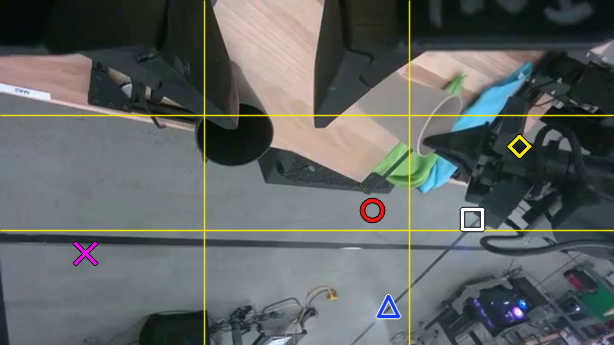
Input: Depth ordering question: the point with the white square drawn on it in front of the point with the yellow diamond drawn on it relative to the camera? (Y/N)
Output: N.
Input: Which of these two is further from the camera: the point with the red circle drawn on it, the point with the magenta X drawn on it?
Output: point with the red circle drawn on it
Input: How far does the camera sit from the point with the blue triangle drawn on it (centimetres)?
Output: 407
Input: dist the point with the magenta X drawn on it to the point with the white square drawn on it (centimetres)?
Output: 337
